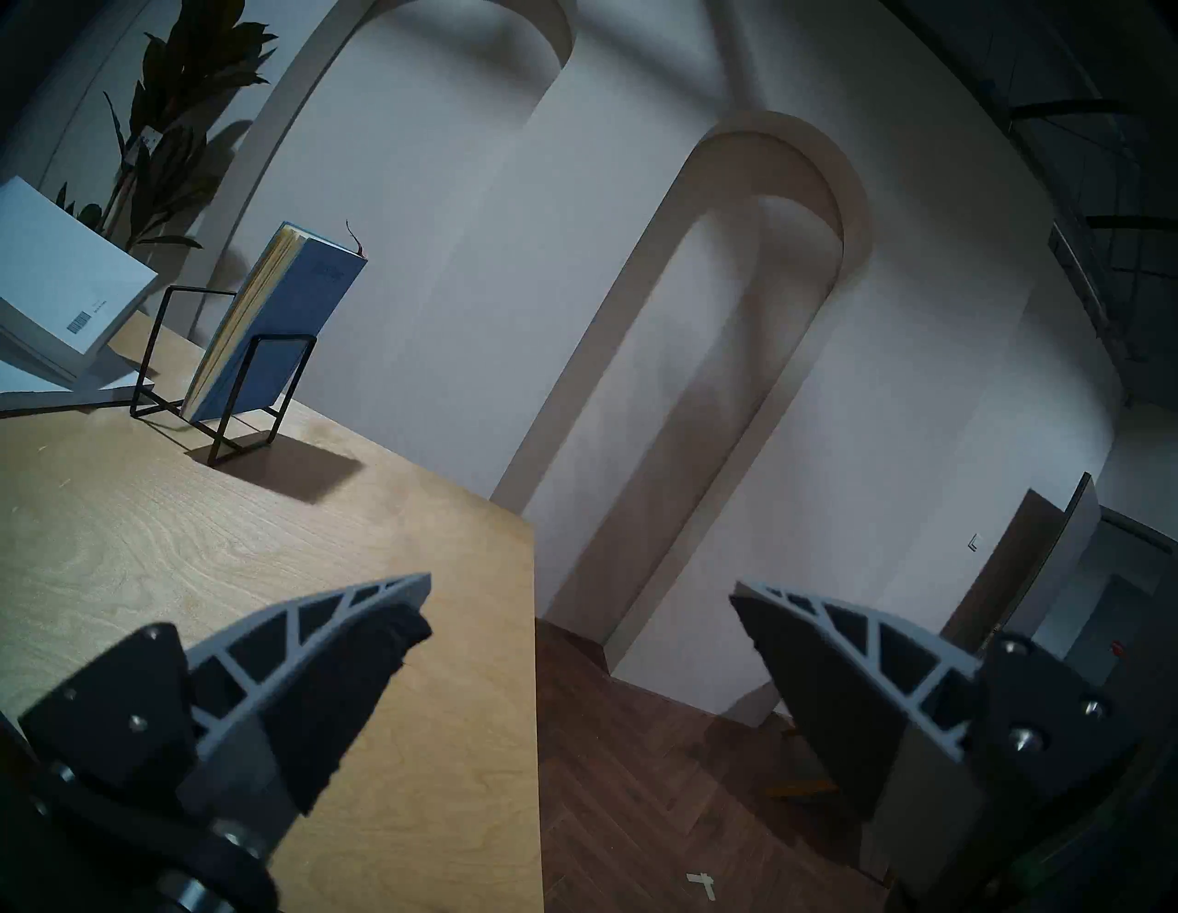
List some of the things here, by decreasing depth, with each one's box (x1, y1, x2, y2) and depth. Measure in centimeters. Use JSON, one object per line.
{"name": "black wire book stand", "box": [130, 285, 316, 467], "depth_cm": 40.8}
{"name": "blue hardcover book", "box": [182, 223, 367, 421], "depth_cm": 37.4}

